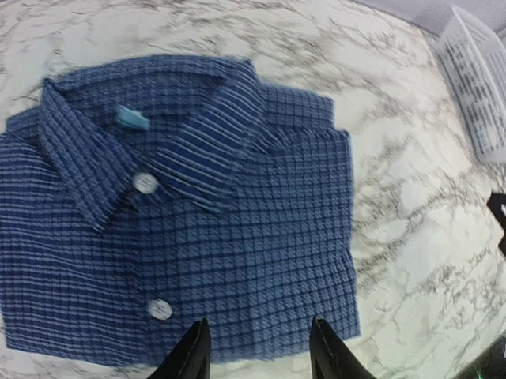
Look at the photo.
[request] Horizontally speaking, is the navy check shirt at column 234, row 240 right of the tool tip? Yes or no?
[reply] No
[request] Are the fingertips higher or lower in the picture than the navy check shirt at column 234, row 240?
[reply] Lower
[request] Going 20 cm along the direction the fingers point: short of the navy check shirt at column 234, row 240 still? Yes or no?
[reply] No
